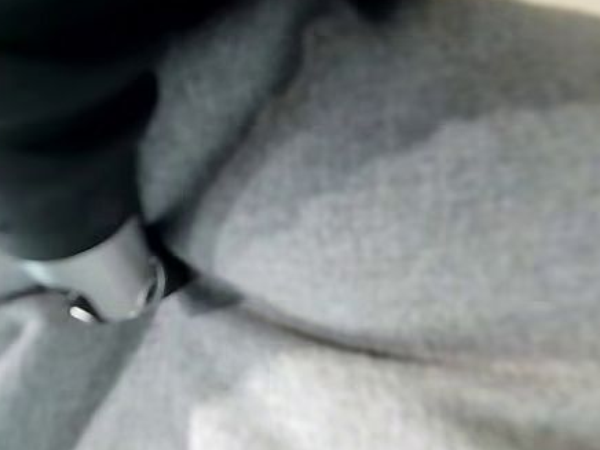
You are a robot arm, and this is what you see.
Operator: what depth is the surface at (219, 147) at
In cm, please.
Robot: 8 centimetres or so.
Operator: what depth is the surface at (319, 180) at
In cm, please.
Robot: 8 centimetres or so.
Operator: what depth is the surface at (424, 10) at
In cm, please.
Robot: 8 centimetres or so.
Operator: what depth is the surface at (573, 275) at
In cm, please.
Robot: 8 centimetres or so.
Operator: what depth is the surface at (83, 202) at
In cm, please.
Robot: 7 centimetres or so.
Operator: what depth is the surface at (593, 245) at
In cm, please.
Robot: 8 centimetres or so.
